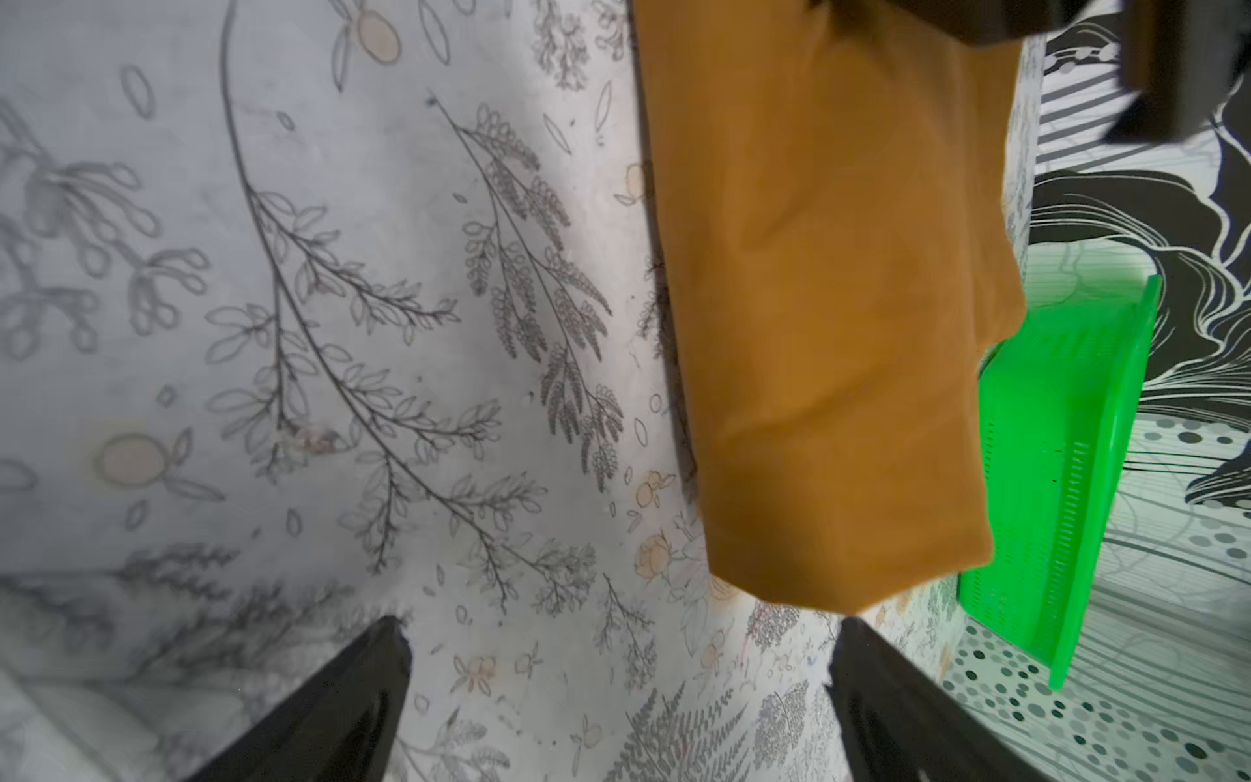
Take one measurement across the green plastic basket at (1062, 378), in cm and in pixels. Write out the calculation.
Physical span ≈ 33.6 cm
Opposite edges: (1000, 635), (1080, 301)
Apparent span = √((1080 - 1000)² + (635 - 301)²) = 343 px
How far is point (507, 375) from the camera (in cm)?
12.2
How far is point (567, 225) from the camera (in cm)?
12.7
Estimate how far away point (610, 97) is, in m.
0.13
